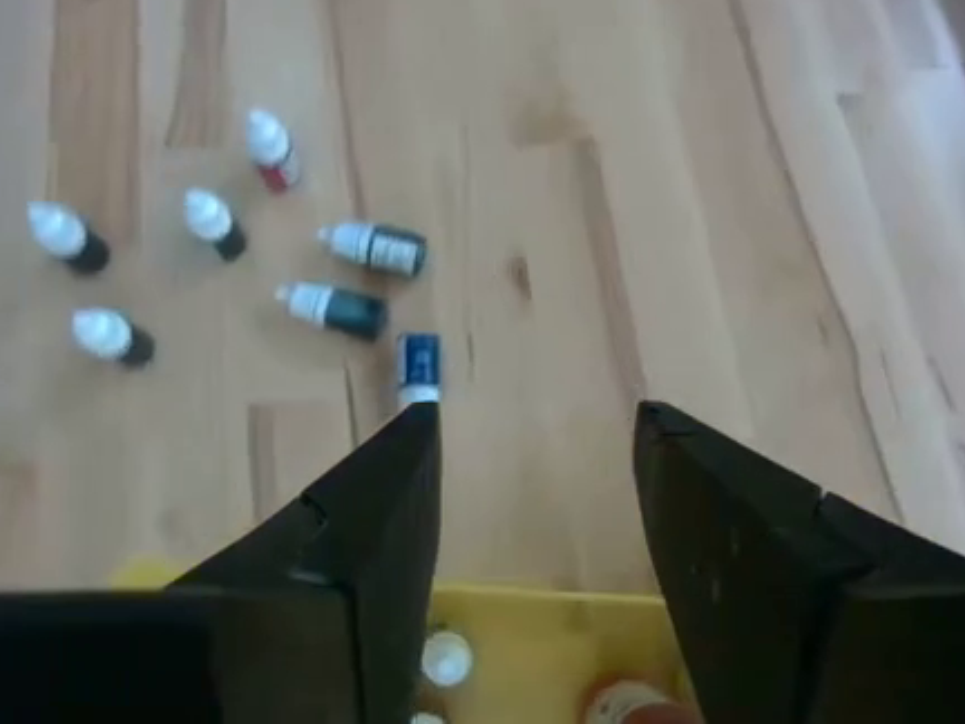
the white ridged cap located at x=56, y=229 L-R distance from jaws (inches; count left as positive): 7.3
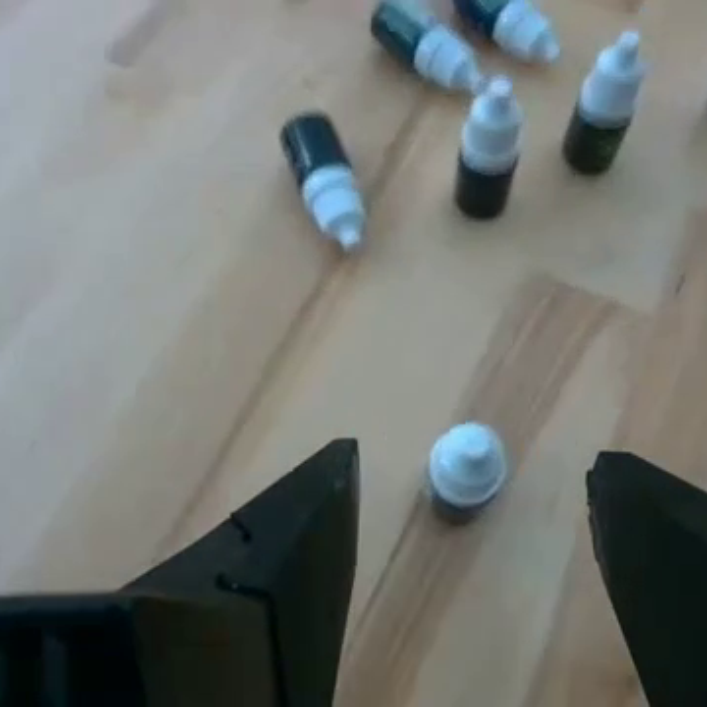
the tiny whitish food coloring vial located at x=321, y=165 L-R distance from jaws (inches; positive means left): 1.7
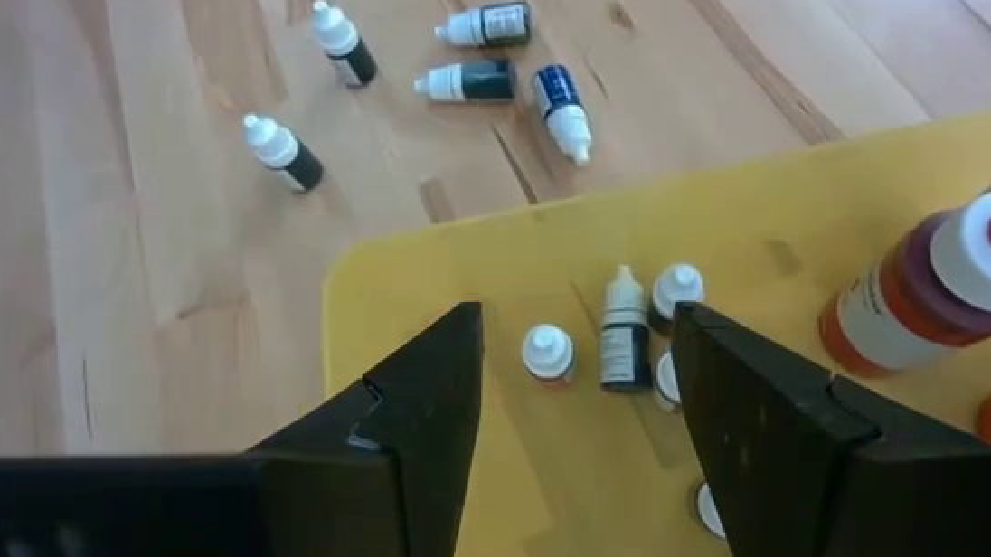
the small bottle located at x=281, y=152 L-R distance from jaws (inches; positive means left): 4.7
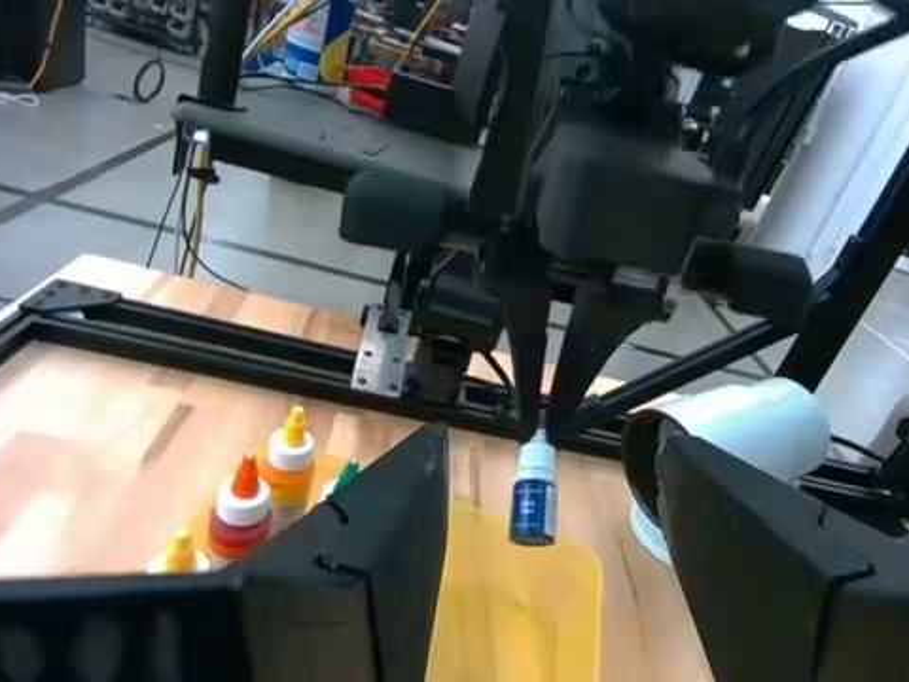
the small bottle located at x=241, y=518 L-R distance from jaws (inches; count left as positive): 6.2
